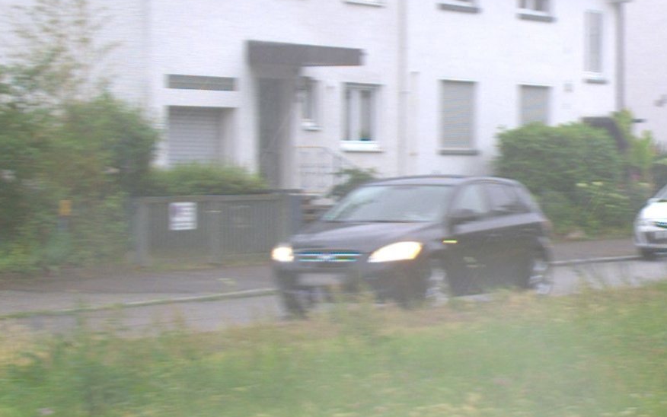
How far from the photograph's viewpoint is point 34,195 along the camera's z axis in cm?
3568

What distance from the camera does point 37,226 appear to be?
35562 mm

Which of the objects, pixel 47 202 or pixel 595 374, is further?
pixel 47 202

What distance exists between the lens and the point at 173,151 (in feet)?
135

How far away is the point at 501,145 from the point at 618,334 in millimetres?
37291

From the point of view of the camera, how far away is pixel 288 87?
153 ft

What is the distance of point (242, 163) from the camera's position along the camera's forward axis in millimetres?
41519

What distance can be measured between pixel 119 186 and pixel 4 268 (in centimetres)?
329

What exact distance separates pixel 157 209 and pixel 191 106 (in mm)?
6861

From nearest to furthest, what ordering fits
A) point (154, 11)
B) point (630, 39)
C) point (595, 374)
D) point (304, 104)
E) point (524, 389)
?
point (524, 389) → point (595, 374) → point (154, 11) → point (304, 104) → point (630, 39)

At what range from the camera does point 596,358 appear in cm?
1536

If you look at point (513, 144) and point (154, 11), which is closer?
point (154, 11)

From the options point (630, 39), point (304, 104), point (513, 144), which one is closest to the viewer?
point (304, 104)

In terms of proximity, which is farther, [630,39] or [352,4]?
[630,39]

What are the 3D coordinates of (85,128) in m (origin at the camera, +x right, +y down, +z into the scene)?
(-3.36, -1.08, 35.47)

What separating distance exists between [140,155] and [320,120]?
685cm

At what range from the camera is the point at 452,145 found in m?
51.9

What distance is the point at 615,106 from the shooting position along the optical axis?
2330 inches

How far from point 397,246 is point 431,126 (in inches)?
938

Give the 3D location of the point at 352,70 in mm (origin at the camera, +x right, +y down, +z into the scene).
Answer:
(366, -2531, 48204)

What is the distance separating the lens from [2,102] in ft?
123

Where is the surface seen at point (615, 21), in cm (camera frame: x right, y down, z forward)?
(646, -425, 5959)

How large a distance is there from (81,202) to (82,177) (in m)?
0.40
